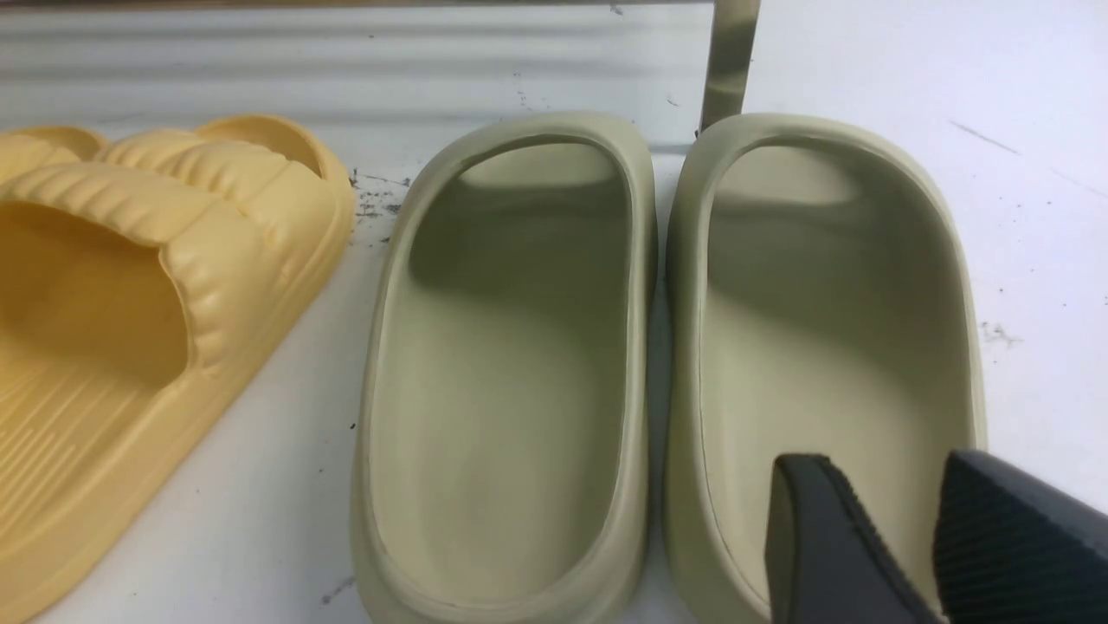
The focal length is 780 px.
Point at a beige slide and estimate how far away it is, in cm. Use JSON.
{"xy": [823, 302], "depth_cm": 32.2}
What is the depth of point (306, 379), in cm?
31.8
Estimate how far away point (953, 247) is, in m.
0.295
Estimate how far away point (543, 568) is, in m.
0.252
